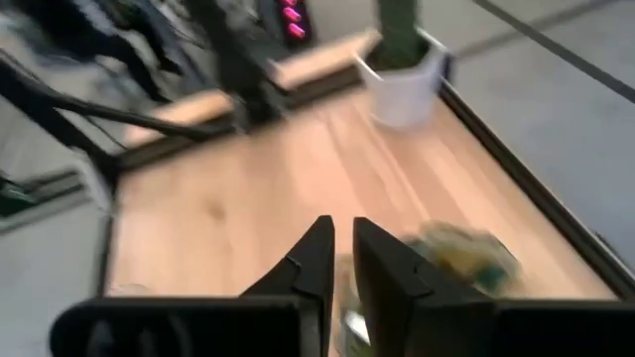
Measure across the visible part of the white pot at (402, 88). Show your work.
Physical span ≈ 12.6 cm
Opposite edges: (369, 90), (442, 70)
Span in the image = √((442 - 369)² + (90 - 70)²) = 76 px
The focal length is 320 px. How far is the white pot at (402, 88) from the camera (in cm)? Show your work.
Distance from the camera = focal length · physical span / span in the image = 320 · 12.6 / 76 = 53.1 cm
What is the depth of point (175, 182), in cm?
68.6
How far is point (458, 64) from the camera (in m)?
1.956
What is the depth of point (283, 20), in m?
2.214
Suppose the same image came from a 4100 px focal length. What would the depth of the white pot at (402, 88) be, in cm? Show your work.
Distance from the camera = focal length · physical span / span in the image = 4100 · 12.6 / 76 = 679.7 cm
